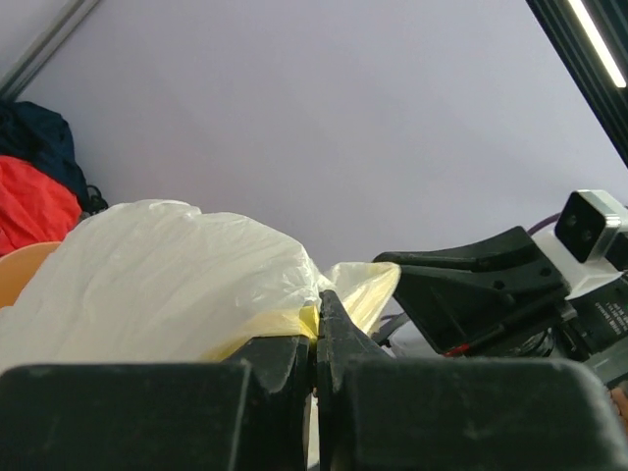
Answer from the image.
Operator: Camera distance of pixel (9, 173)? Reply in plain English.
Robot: The z-distance from the camera to pixel (9, 173) is 71 cm.
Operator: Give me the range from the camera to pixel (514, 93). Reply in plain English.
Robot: Looking through the camera, pixel (514, 93) is about 79 cm away.
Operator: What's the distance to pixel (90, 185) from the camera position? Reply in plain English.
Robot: Pixel (90, 185) lies at roughly 92 cm from the camera.
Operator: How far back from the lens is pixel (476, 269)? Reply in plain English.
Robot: Pixel (476, 269) is at a depth of 30 cm.
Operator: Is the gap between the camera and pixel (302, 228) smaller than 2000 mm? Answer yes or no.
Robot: Yes
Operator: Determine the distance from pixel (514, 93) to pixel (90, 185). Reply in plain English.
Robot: Between pixel (514, 93) and pixel (90, 185), the distance is 88 cm.
